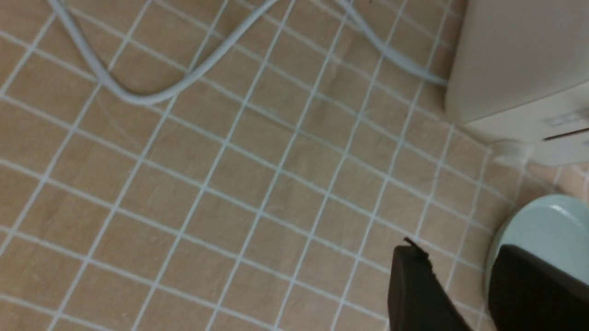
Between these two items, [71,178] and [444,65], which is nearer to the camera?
[71,178]

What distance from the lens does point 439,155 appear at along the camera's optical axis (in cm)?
39.9

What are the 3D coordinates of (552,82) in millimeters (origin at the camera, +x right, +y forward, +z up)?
(176, 287, 61)

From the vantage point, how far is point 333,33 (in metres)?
0.372

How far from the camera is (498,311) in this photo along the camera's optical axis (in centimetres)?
11.4

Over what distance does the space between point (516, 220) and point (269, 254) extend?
25.9cm

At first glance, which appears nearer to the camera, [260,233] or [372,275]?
[260,233]

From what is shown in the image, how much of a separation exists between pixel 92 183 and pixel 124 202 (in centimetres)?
2.4

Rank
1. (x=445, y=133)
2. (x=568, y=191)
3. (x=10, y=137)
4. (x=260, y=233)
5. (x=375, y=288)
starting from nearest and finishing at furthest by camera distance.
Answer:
(x=10, y=137) → (x=260, y=233) → (x=375, y=288) → (x=445, y=133) → (x=568, y=191)

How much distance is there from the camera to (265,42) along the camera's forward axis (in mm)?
346

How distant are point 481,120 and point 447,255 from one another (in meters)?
0.129

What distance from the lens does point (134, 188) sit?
29.5 cm

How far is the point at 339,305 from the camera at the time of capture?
34.5 cm

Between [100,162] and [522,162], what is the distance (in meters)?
0.343

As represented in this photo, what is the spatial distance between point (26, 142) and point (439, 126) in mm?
341

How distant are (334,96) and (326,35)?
56mm

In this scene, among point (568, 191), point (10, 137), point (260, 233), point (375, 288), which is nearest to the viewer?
point (10, 137)

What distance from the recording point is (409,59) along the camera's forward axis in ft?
1.310

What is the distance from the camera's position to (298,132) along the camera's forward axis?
0.347m

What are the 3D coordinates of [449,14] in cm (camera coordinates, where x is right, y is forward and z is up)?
(15.6, 42.7, 16.0)

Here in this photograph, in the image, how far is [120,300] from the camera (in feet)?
0.935

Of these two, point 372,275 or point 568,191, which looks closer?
point 372,275

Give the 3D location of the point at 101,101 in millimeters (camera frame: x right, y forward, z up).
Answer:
(-138, 293, 49)
